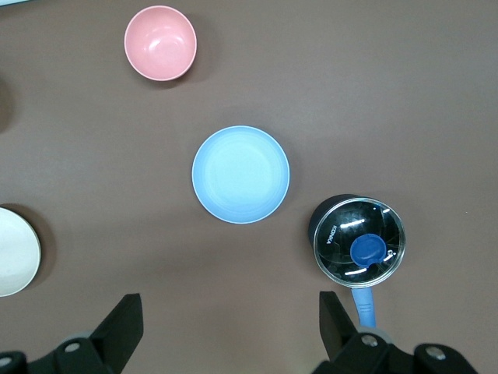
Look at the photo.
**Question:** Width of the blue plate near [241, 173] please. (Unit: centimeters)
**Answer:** Probably around 19.8 cm.

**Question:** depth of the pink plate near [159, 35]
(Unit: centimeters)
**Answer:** The pink plate near [159, 35] sits about 59.6 cm away.

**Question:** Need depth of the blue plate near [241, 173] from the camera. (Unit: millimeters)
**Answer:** 635 mm.

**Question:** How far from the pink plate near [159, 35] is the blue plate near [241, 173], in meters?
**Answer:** They're about 0.320 m apart.

